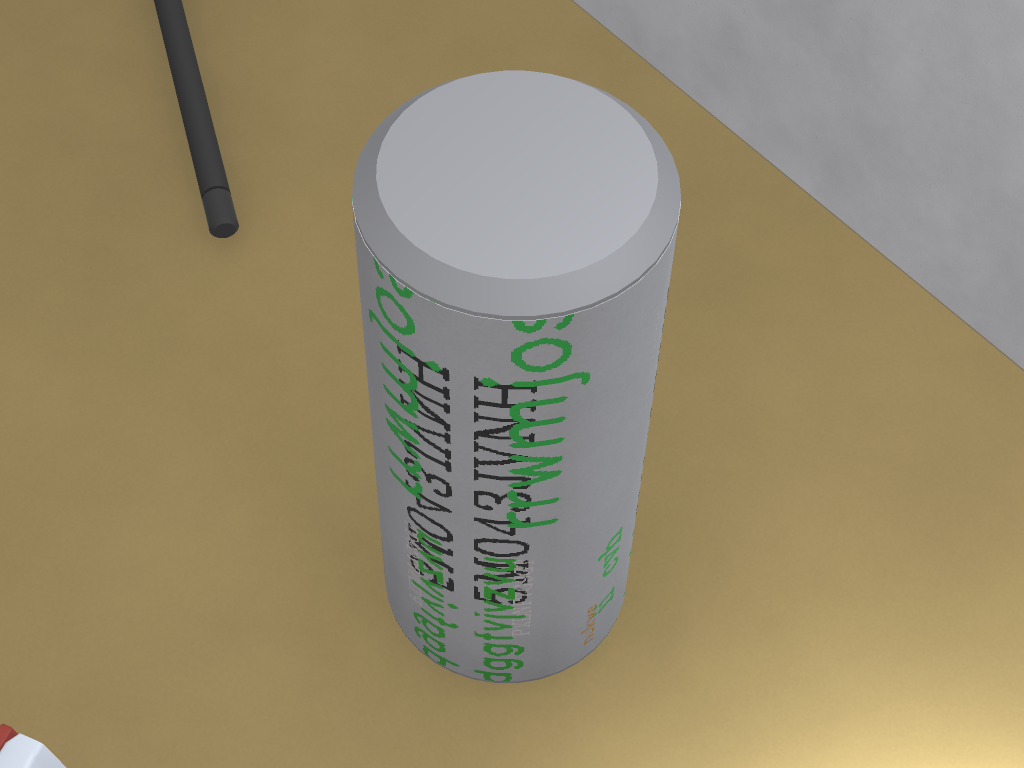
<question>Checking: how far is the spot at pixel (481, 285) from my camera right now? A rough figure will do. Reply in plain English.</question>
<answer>I'd say 26 cm.</answer>
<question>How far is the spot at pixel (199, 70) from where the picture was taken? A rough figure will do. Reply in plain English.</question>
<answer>Looks like 47 cm.</answer>
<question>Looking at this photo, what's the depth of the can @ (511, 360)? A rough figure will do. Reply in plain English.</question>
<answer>It's about 27 cm away.</answer>
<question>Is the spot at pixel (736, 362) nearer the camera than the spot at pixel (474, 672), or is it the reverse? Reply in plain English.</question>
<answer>The spot at pixel (474, 672) is nearer.</answer>
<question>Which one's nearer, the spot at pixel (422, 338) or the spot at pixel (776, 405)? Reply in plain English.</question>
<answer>the spot at pixel (422, 338)</answer>
